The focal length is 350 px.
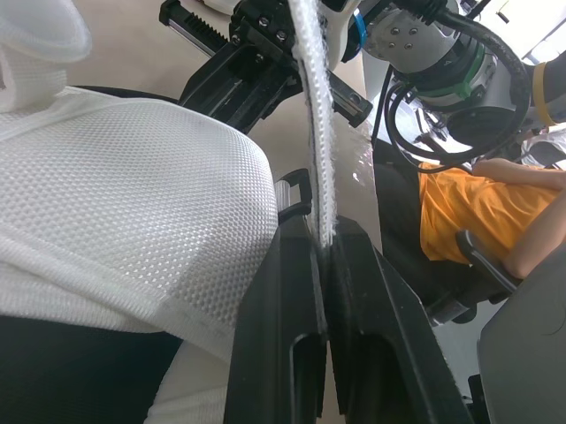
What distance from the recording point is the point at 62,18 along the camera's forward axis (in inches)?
3.88

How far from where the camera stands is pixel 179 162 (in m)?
0.107

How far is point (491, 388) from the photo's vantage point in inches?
9.51

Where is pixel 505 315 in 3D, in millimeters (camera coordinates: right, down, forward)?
(161, 78, 254)

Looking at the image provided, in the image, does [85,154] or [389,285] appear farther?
[85,154]

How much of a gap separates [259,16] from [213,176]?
85 millimetres

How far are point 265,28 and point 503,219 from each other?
3.197 feet

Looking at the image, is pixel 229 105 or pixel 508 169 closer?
pixel 229 105

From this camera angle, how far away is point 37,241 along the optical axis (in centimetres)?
7.4

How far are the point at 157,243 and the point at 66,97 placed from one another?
65 mm

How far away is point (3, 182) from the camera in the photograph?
3.04 inches

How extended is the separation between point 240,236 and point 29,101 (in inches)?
2.79

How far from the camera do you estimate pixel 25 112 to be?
96 millimetres

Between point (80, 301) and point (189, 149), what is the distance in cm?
5.7

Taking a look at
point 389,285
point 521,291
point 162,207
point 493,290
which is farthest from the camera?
point 493,290

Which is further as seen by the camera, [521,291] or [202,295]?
[521,291]

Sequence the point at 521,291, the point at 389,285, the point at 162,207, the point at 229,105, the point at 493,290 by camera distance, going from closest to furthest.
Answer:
the point at 389,285, the point at 162,207, the point at 229,105, the point at 521,291, the point at 493,290

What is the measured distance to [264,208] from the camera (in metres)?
0.109

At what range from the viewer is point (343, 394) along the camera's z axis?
6.5 cm

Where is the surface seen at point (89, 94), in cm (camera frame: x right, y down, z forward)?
(-6.7, -3.9, 11.7)

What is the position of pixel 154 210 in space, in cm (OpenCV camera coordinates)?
(-3.4, 0.0, 8.8)

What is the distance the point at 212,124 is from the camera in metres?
0.130

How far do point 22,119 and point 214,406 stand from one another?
0.298 feet
